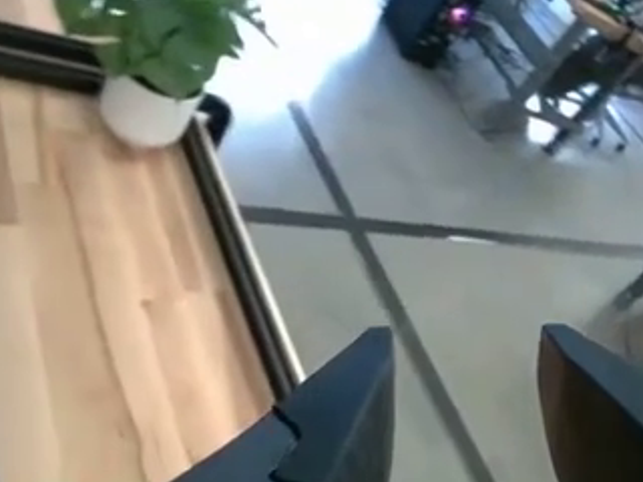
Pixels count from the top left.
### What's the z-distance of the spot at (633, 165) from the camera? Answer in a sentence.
Its depth is about 4.62 meters.

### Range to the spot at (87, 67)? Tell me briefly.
0.79 meters, roughly.

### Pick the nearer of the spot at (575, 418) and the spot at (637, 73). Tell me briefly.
The spot at (575, 418), it seems.

